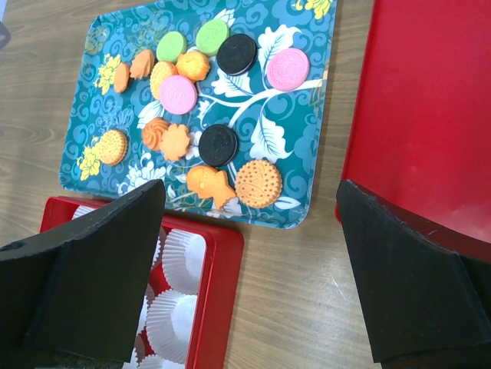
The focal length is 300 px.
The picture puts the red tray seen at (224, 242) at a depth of 27.5 cm.
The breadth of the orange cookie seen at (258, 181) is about 4.7 cm.
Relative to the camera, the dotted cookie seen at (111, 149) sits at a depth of 39.3 cm.
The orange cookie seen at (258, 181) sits 29.4 cm from the camera.
